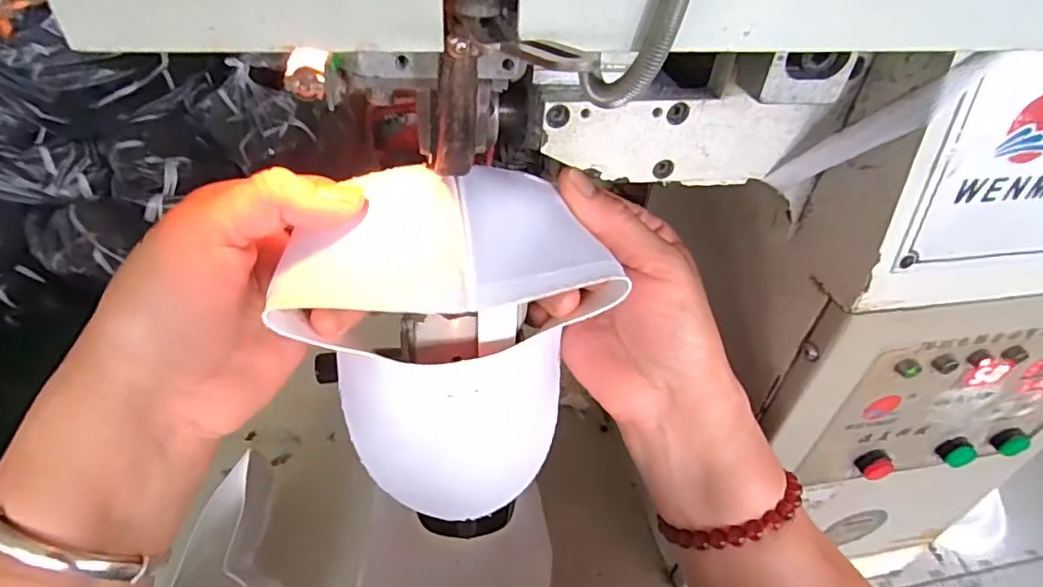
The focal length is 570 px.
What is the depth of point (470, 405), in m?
0.199
